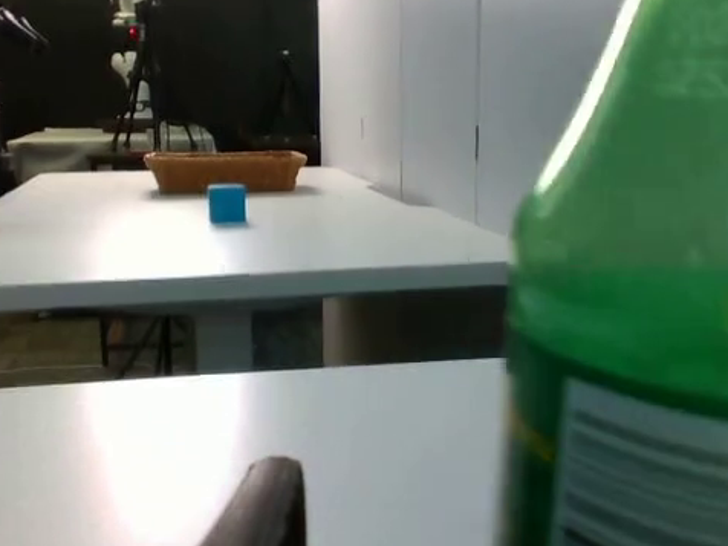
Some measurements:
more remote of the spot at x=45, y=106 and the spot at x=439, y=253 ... The spot at x=45, y=106.
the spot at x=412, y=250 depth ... 1042 millimetres.
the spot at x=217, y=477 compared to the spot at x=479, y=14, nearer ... The spot at x=217, y=477.
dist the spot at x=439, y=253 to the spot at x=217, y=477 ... 612 millimetres.
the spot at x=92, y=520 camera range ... 394 millimetres.
